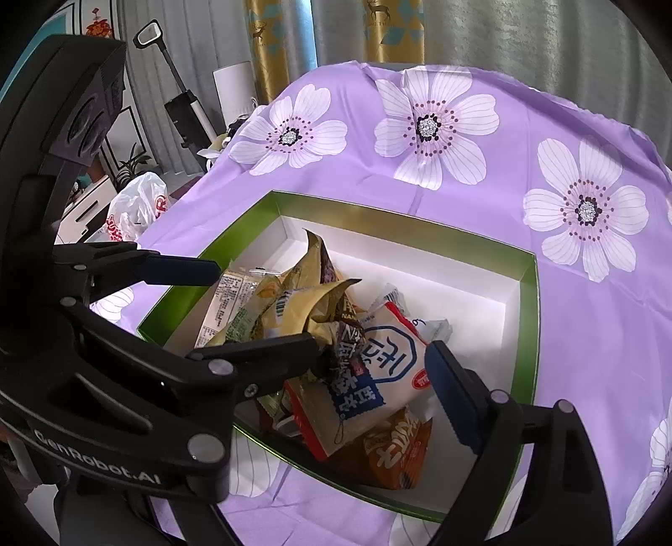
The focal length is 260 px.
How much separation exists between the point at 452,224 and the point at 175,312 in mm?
328

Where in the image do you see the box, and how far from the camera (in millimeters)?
(527, 336), 138 millimeters

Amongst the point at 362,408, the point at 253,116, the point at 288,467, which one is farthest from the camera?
the point at 253,116

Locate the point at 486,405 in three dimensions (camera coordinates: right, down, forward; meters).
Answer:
(0.046, 0.040, 0.062)

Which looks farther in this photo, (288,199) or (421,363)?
(288,199)

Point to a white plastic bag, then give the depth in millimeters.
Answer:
[134,210], 556 millimeters

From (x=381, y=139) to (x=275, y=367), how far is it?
0.436 metres

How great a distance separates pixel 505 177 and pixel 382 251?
258 mm

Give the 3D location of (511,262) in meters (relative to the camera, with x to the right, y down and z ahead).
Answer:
(0.146, -0.010, 0.181)

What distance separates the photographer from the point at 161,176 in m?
1.745

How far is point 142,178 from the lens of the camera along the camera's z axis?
54.6cm

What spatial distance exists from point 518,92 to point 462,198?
20.9 centimetres

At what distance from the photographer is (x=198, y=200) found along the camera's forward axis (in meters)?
0.404

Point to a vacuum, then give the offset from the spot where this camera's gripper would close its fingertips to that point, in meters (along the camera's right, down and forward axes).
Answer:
(185,109), offset (-0.710, -0.804, 0.730)

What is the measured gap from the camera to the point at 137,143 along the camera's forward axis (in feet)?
4.890

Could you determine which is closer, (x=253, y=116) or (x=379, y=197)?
(x=379, y=197)

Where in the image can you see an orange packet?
[399,453]

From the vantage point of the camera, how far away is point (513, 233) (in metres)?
0.288

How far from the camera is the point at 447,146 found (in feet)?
1.147

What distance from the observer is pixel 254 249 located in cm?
26.4

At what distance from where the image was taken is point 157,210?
1.959ft
